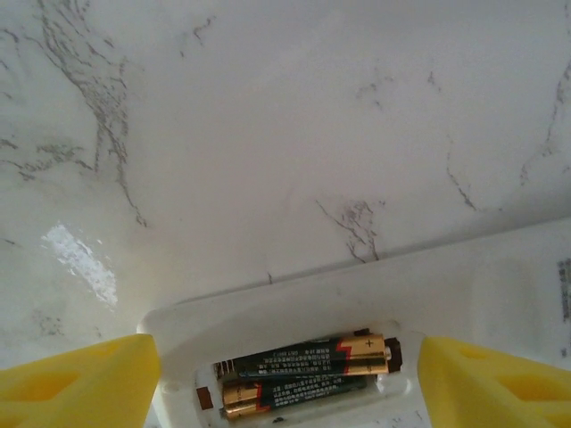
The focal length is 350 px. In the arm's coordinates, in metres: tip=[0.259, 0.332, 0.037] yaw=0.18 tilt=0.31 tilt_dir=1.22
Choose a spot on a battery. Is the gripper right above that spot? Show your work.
Battery: pixel (244, 399)
Going straight down, the gripper lands at: (282, 334)
Offset right in the picture ≈ -0.011 m
Offset up in the picture ≈ -0.018 m
Picture right, in the arm's axes = (cos(yaw), sin(yaw)) = (cos(0.18), sin(0.18)) = (0.984, 0.179)
Picture up, in the arm's axes = (-sin(yaw), cos(yaw)) = (-0.179, 0.984)
Move = offset right × picture right + offset up × picture up = -0.011 × (0.984, 0.179) + (-0.018) × (-0.179, 0.984) = (-0.008, -0.020) m
Target = tip + move = (0.259, 0.332) + (-0.008, -0.020) = (0.251, 0.312) m
Length of the move = √((-0.008)² + (-0.020)²) = 0.022 m
Lined up (within 0.02 m)? 0.022 ≥ 0.02, so no
